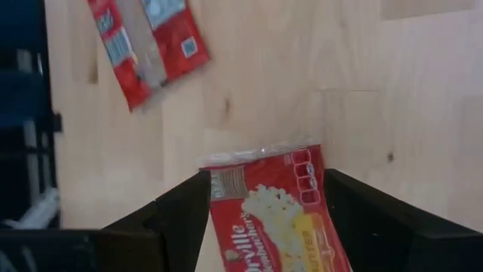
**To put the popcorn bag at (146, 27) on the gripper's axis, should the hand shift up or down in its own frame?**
up

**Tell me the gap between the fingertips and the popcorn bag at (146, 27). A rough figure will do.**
8 inches

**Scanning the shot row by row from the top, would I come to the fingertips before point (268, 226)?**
yes

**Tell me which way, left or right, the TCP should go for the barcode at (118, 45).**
left

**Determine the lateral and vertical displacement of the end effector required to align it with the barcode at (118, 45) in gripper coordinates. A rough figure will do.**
5 inches left; 2 inches up

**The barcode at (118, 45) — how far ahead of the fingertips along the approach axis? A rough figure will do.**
6 inches

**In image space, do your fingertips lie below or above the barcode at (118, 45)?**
below

